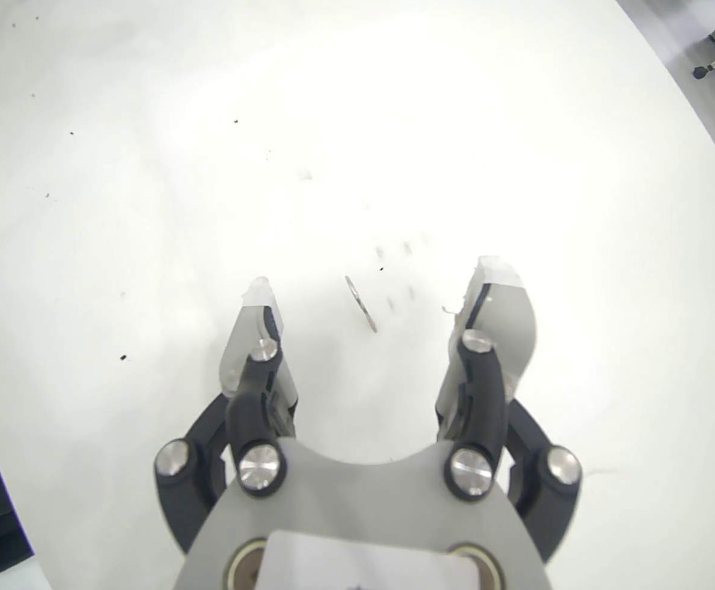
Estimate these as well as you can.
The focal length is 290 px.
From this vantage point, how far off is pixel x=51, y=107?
15.7 centimetres
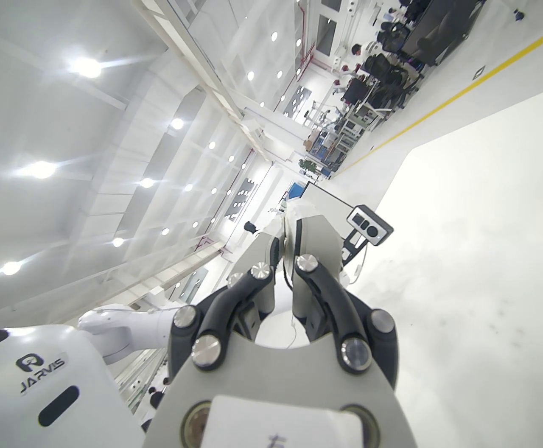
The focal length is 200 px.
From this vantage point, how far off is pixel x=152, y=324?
52.1 centimetres
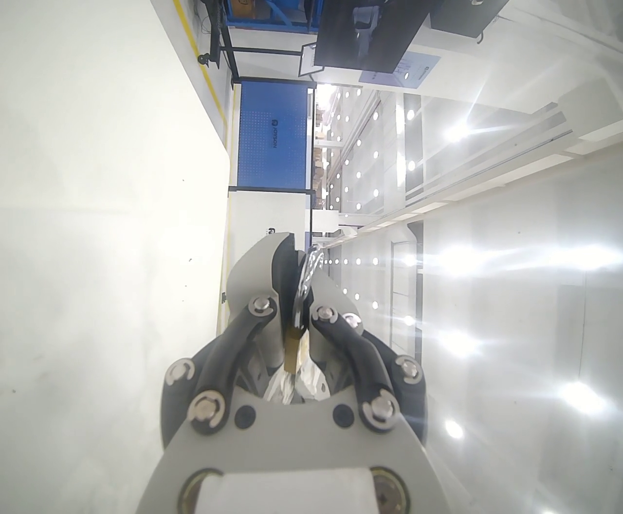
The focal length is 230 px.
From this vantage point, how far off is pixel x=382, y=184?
614.6 centimetres
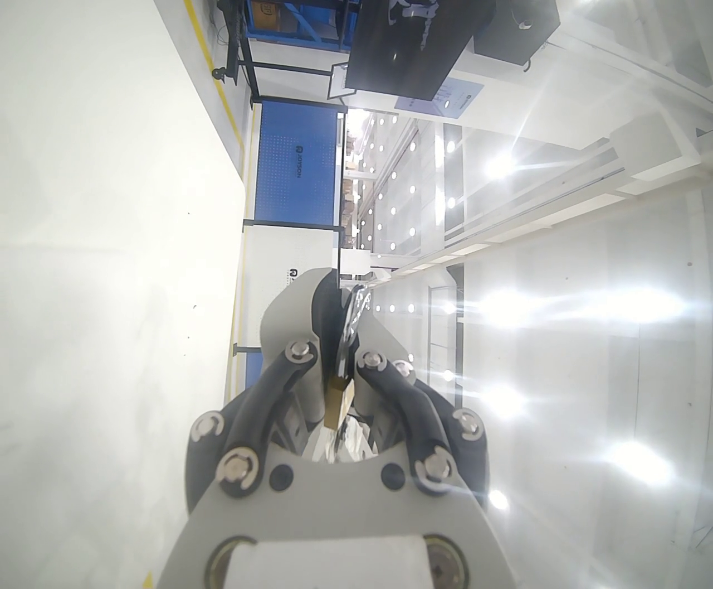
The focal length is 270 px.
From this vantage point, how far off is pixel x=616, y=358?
279.2 centimetres
